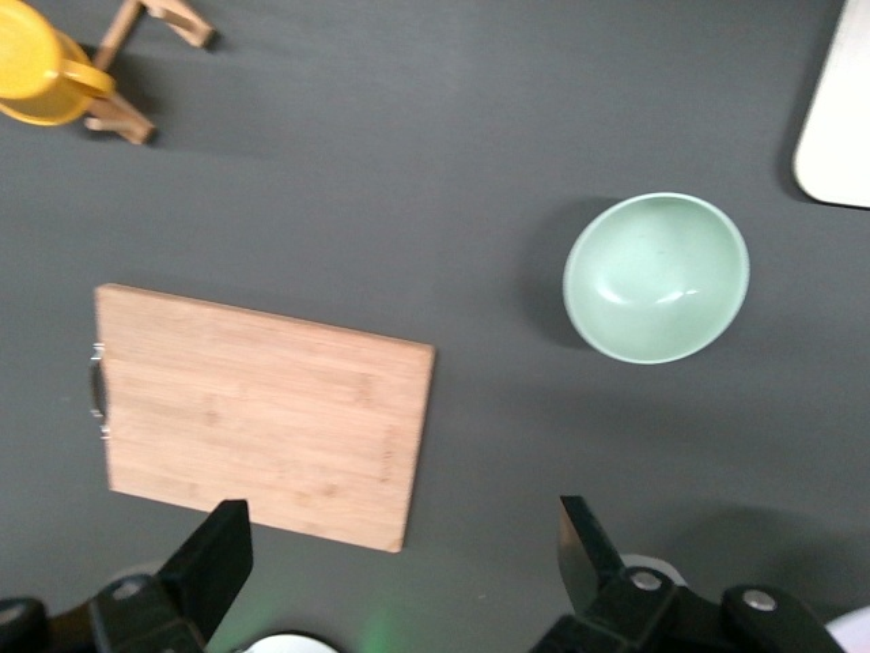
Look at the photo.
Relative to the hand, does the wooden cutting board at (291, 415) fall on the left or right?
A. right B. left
B
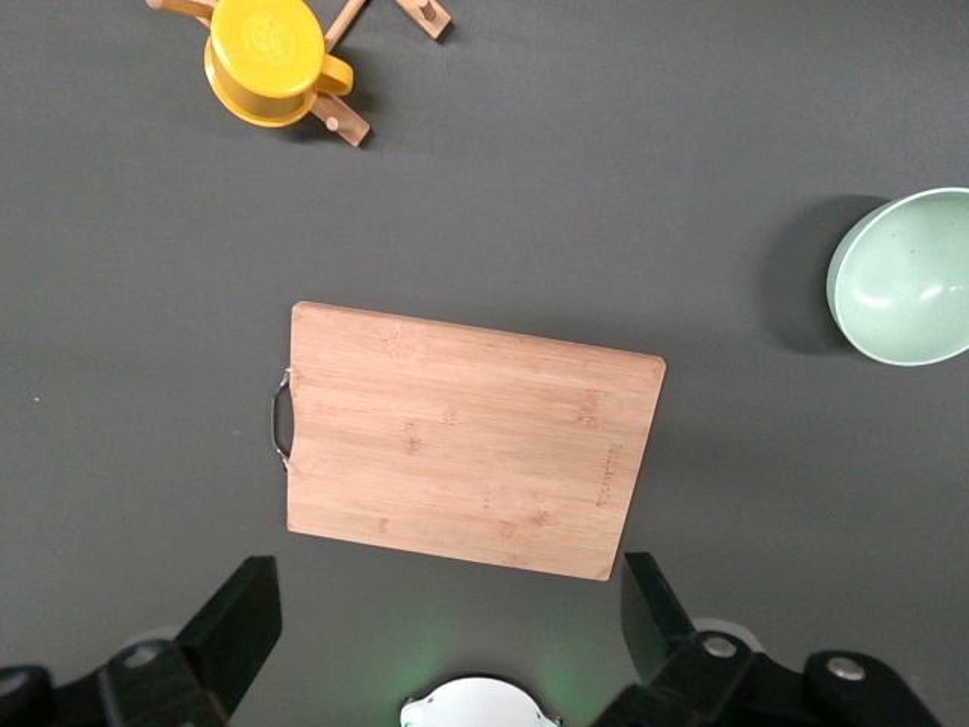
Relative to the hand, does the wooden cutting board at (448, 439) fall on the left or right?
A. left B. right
A
